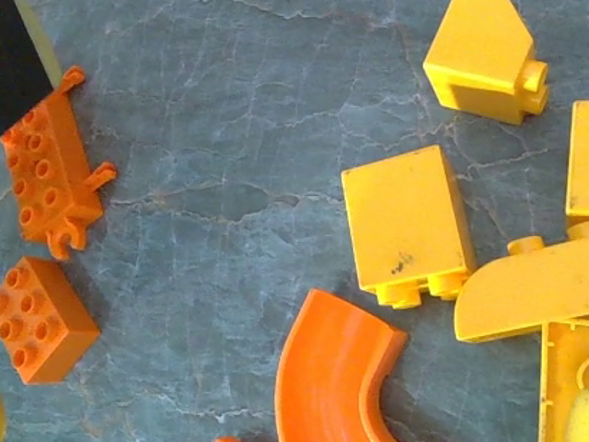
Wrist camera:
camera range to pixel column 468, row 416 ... 7.0 in
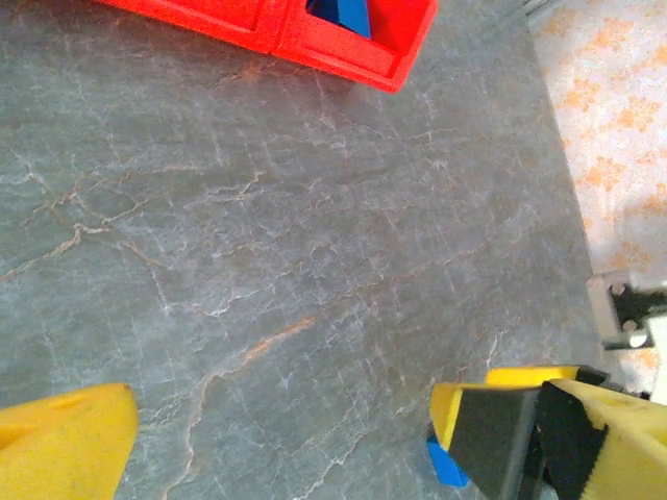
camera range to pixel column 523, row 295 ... 17.4 in
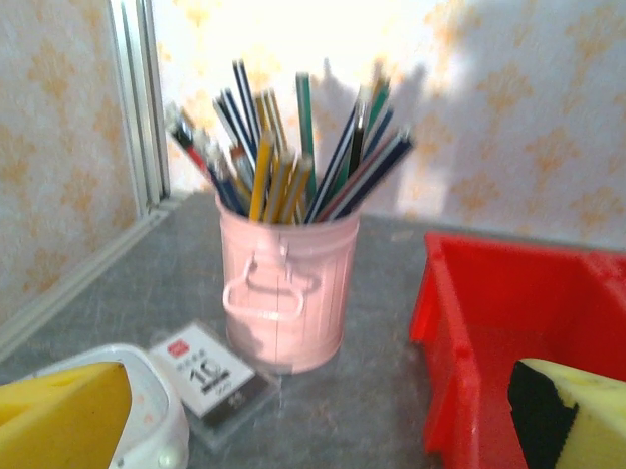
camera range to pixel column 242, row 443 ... 8.9 in
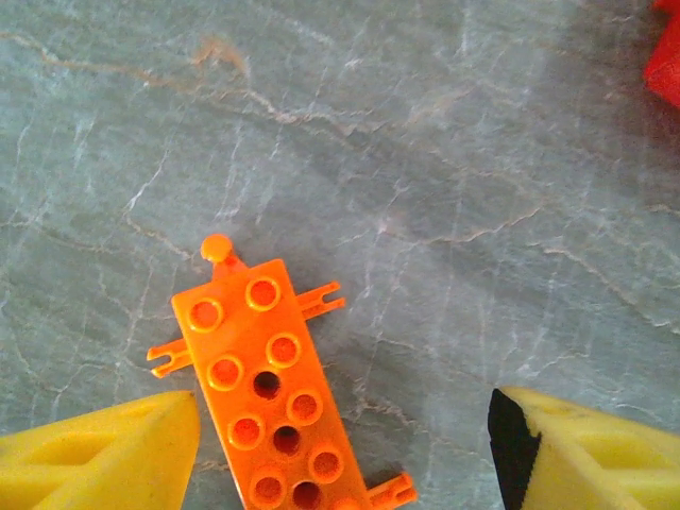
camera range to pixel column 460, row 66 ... 6.0 in
